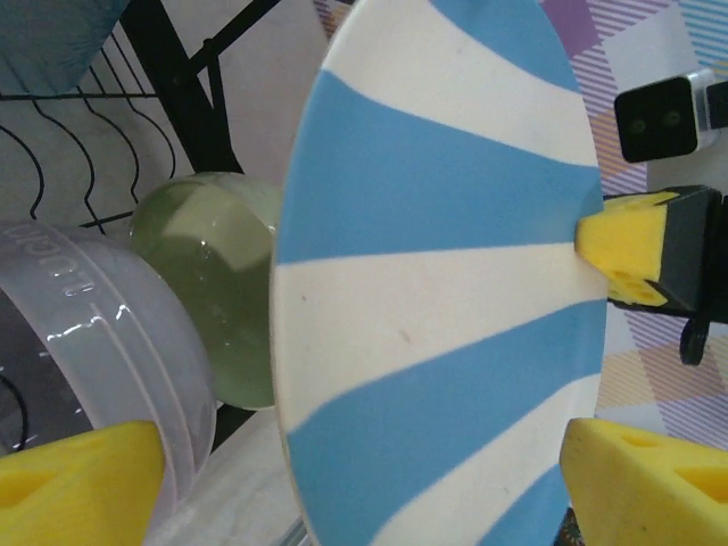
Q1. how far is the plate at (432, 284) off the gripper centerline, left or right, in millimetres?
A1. 18 millimetres to the right.

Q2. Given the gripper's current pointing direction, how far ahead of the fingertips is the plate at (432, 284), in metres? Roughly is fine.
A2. Around 0.03 metres forward.

